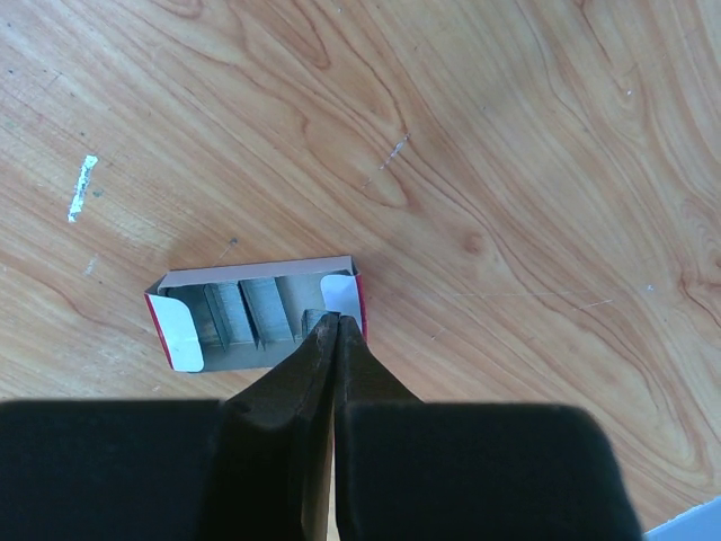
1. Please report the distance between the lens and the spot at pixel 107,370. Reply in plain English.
In this image, the depth of the spot at pixel 107,370 is roughly 7 inches.
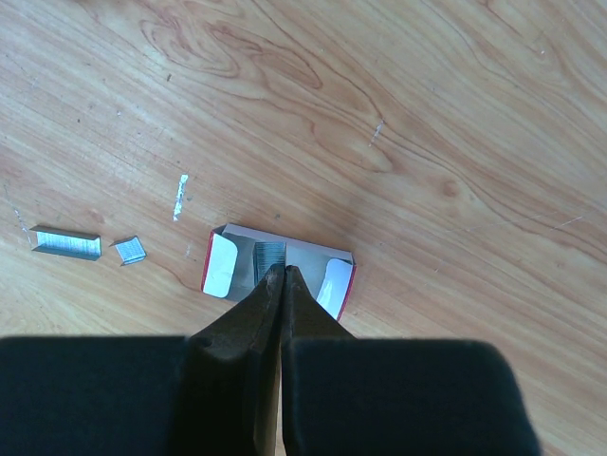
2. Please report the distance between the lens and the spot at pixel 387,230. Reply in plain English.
In this image, the depth of the spot at pixel 387,230 is roughly 8 inches.
